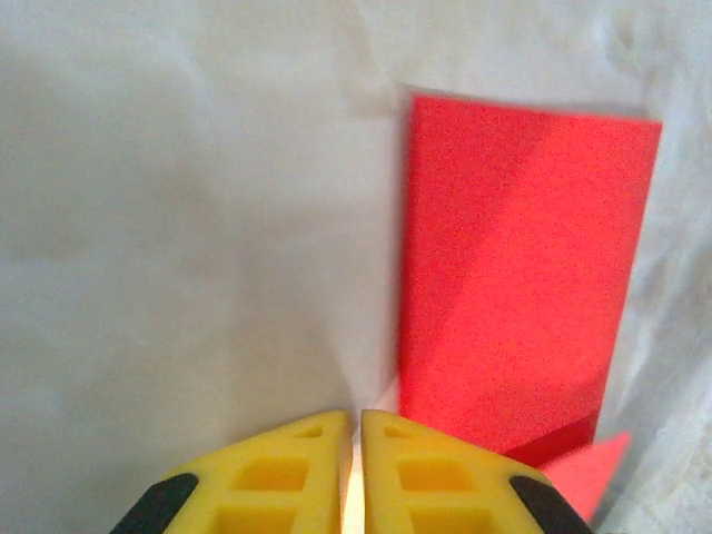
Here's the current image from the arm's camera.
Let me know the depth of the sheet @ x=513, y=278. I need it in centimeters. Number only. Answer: 11.4
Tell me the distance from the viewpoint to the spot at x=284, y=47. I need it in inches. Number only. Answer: 2.7
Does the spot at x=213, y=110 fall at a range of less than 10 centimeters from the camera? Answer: yep
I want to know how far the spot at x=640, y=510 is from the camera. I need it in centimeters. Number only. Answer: 22.1
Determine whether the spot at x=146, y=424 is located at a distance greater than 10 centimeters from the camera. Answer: nope
